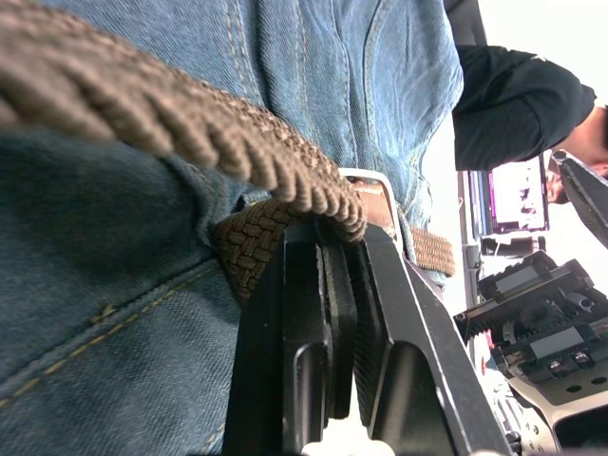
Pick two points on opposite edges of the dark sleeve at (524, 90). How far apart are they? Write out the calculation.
True size ≈ 24.0 cm
Endpoints: (521, 160), (526, 53)
Size in the image = √((526 − 521)² + (160 − 53)²) = 107 px
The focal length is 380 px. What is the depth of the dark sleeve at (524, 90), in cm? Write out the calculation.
Depth = focal length × true size ÷ size in the image = 380 × 24.0 ÷ 107 = 85.2 cm
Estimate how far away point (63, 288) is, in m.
0.076
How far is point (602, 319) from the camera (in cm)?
14.8
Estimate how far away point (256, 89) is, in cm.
13.7
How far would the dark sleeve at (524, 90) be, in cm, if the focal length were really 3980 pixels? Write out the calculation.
Depth = focal length × true size ÷ size in the image = 3980 × 24.0 ÷ 107 = 892.7 cm
